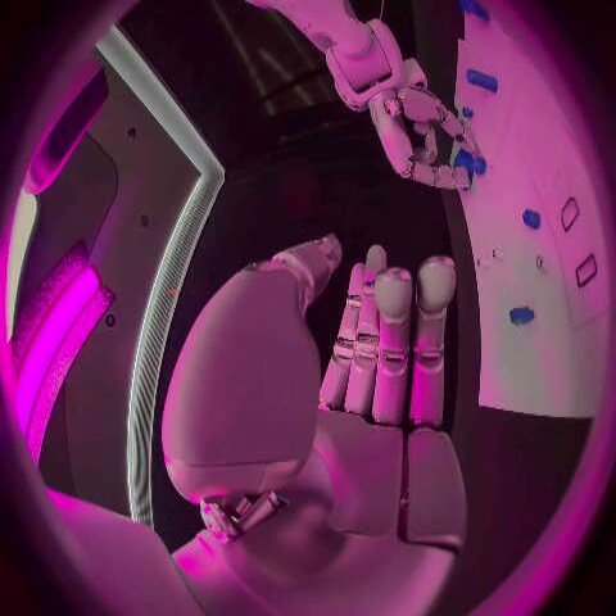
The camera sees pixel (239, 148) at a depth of 1.28 m.
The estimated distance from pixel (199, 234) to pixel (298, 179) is 0.92 m.
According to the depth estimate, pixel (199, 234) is 1.24 m from the camera.
